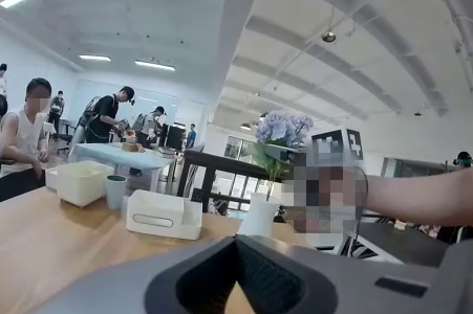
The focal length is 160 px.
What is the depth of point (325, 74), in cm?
380.0
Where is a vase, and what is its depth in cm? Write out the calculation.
Position in the image: (260, 214)
Edges: (246, 212), (273, 219)
Apparent size = √((273 − 246)² + (219 − 212)²) = 28 px
Real size ≈ 6.9 cm
Depth = focal length × real size ÷ apparent size = 160 × 6.9 ÷ 28 = 39.4 cm
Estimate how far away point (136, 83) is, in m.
4.681
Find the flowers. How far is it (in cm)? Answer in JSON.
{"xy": [284, 129], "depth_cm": 32.7}
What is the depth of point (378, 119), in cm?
440.6
